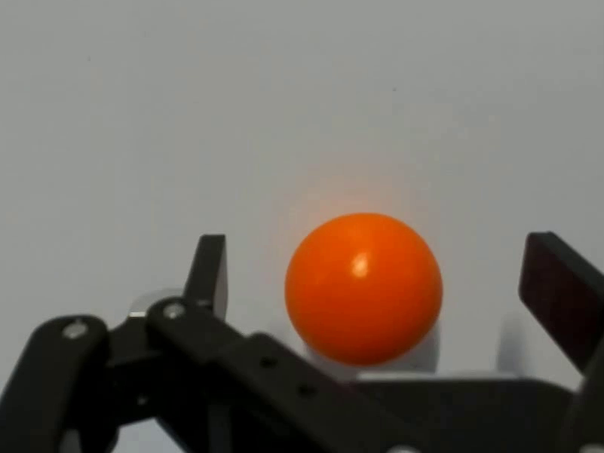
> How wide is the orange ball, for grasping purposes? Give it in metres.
About 0.049 m.
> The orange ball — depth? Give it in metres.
About 0.165 m.
